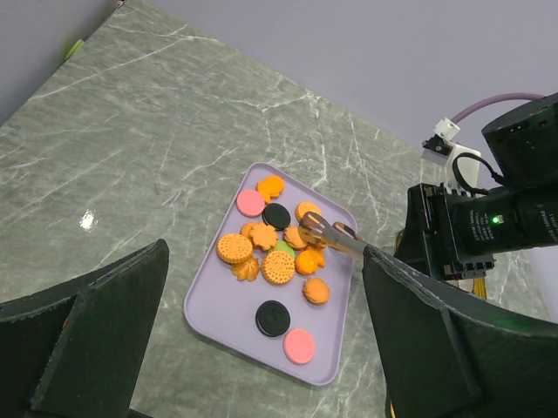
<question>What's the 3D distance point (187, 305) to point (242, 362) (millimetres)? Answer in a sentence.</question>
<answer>I'd say 95 mm.</answer>
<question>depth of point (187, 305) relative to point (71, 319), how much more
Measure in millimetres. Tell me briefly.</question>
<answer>328 mm farther.</answer>
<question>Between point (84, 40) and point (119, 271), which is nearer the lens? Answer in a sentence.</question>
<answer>Point (119, 271) sits closer.</answer>
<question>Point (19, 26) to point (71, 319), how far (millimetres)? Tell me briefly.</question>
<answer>Looks like 510 mm.</answer>
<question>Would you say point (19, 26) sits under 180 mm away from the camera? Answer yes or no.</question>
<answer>No.</answer>
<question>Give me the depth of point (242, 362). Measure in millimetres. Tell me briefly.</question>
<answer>Approximately 407 mm.</answer>
